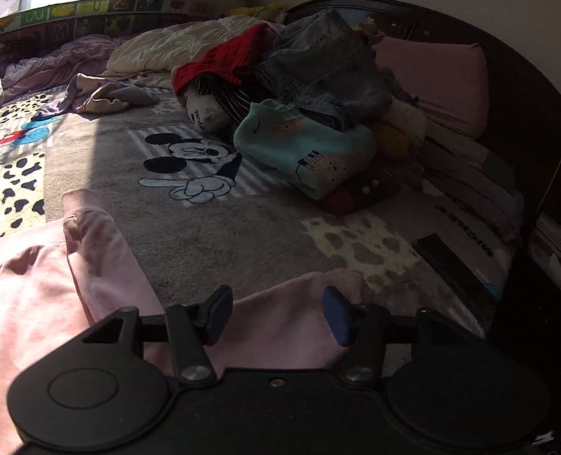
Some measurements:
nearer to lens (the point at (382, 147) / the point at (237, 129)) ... the point at (237, 129)
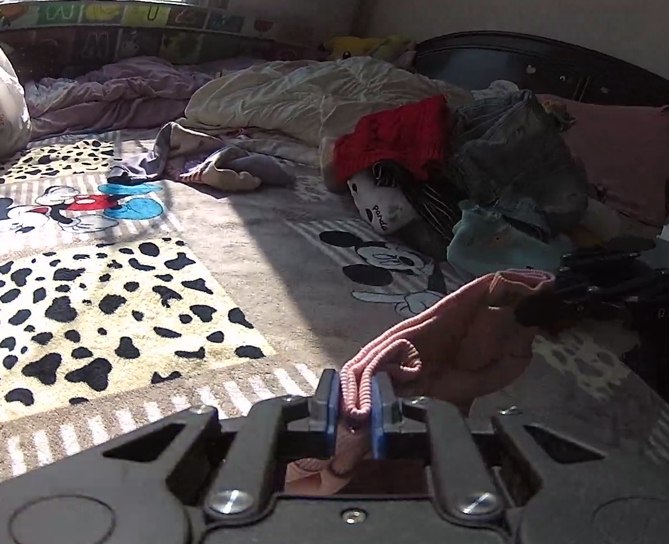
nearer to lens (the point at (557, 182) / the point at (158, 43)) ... the point at (557, 182)
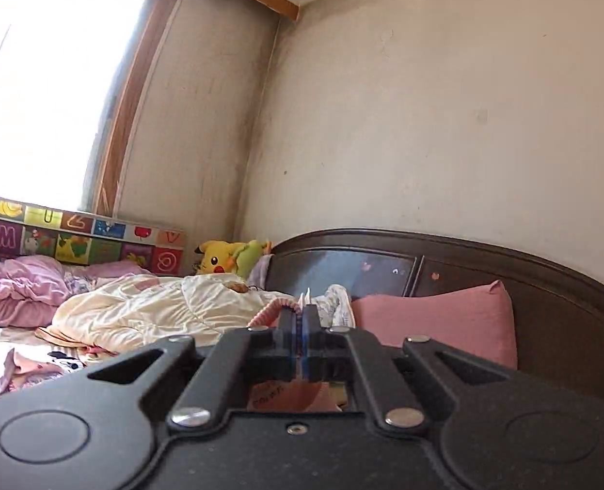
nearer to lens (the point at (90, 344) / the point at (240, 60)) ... the point at (90, 344)
